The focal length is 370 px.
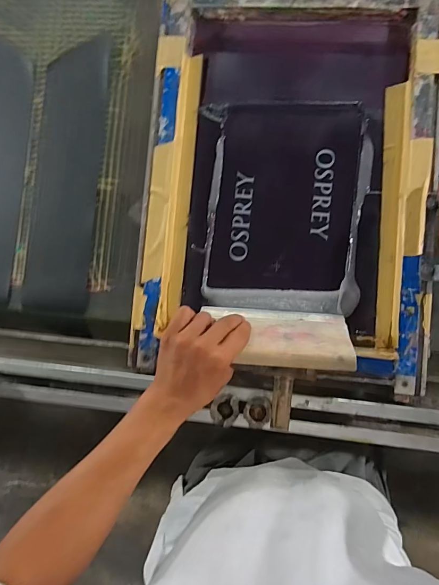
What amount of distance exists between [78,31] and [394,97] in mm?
499

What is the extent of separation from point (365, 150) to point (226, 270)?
260 millimetres

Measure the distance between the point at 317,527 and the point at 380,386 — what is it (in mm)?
219

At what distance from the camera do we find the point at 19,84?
595mm

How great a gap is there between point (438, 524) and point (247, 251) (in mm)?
1276

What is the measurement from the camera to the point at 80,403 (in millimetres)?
555

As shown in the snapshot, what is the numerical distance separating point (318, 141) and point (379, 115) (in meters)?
0.094

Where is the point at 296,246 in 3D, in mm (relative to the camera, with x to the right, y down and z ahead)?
(111, -67, 517)

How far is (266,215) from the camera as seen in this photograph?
524 millimetres

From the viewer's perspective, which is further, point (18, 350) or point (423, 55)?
point (18, 350)

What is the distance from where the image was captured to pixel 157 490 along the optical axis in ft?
2.409

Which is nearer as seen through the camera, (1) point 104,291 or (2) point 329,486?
(2) point 329,486

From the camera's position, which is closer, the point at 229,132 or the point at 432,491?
the point at 229,132

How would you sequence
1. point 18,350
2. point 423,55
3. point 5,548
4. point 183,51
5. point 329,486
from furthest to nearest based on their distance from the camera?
point 18,350 → point 183,51 → point 423,55 → point 329,486 → point 5,548

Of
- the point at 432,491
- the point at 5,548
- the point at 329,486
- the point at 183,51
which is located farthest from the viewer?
the point at 432,491

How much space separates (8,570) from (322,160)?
55.9 centimetres

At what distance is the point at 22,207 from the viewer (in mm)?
596

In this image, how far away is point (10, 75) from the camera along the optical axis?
0.597 metres

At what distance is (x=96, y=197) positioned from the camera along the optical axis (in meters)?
0.570

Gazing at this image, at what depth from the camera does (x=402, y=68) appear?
486mm

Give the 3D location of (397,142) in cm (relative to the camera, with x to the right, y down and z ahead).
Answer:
(25.1, -21.2, 48.9)

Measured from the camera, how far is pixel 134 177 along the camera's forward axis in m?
0.568

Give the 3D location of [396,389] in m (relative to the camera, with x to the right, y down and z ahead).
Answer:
(0.232, 0.125, 0.469)
